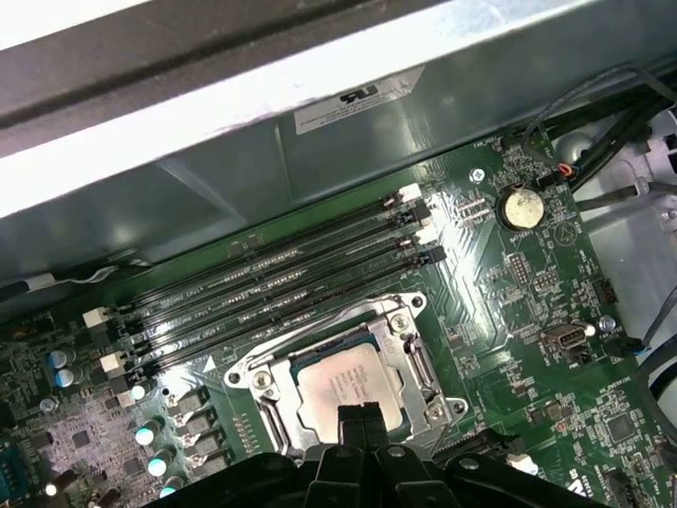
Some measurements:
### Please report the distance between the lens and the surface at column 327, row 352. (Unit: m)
0.196

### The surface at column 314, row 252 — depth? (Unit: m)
0.201

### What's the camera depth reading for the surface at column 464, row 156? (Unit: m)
0.210

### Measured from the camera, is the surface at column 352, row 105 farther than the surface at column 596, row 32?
No.

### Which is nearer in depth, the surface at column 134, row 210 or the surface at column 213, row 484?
surface at column 213, row 484

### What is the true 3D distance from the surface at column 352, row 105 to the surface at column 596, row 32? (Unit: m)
0.082

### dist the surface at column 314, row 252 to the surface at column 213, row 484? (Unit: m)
0.121

